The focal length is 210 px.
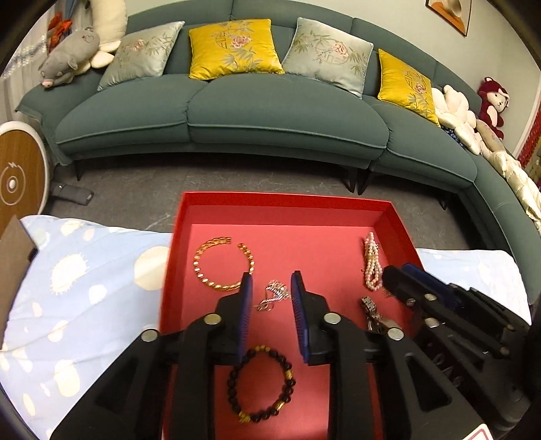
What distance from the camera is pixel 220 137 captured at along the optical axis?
0.62 metres

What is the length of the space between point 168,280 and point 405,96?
48.67 inches

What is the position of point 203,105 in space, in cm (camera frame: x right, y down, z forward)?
(-21.7, -38.8, 56.1)

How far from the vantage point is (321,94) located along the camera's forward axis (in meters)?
0.66

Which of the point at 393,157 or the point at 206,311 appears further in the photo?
the point at 393,157

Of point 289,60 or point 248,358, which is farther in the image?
point 289,60

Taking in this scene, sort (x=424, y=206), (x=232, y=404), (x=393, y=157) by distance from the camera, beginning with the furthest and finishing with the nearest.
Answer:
1. (x=424, y=206)
2. (x=393, y=157)
3. (x=232, y=404)

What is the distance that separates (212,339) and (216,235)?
16.2 centimetres

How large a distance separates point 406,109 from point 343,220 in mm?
1002

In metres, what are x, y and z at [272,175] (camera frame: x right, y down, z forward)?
(0.003, -0.235, 0.926)

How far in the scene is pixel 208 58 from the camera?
0.67 m

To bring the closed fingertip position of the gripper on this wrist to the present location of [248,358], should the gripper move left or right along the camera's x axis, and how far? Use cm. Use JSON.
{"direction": "left", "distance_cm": 1.9}

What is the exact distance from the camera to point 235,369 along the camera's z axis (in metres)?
0.14

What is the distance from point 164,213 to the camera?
724 mm

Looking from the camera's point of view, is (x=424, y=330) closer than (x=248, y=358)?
Yes

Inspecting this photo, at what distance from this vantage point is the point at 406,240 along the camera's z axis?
200mm

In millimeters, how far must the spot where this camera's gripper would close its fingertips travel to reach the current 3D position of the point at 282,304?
70

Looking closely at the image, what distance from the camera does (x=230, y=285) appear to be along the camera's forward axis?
7.54 inches

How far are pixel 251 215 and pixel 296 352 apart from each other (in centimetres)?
14.6

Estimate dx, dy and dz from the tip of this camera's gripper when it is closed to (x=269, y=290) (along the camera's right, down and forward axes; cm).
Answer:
(-0.2, 2.5, 6.5)

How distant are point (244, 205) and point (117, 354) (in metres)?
0.20

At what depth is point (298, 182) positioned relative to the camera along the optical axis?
91.6cm

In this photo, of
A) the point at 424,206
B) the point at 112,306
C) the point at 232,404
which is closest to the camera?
the point at 232,404

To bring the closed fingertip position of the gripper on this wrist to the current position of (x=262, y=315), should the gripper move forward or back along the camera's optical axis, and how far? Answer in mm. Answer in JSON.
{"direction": "forward", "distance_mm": 49}

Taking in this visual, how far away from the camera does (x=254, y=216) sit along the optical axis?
0.748ft

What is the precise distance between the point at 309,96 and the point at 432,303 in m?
0.75

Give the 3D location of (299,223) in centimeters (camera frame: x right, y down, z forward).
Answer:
(3.2, -0.5, 24.4)
